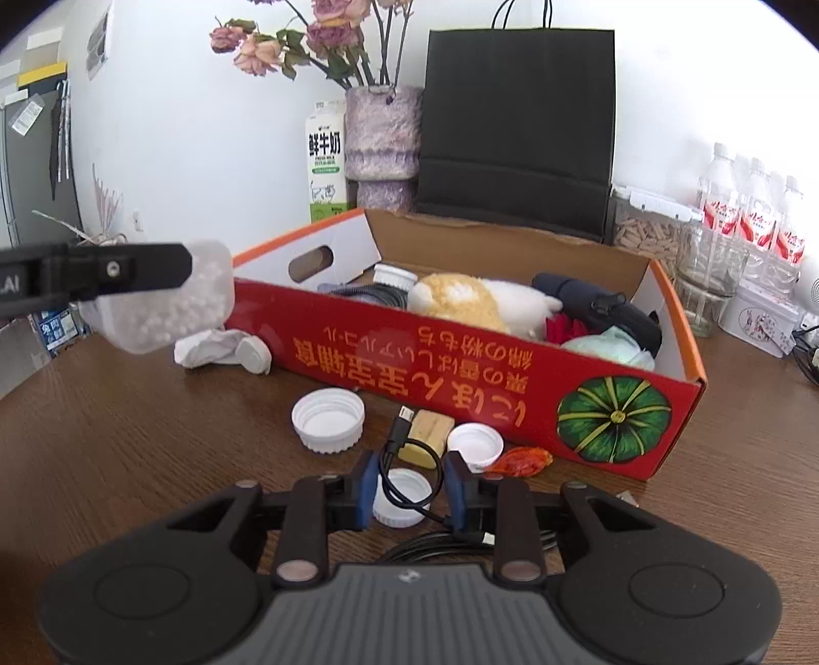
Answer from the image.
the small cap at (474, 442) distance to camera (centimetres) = 20
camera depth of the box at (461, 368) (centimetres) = 20
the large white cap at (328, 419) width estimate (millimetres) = 42
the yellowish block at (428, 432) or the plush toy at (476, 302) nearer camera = yellowish block
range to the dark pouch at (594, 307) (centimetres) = 23
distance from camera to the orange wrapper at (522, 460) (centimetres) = 19
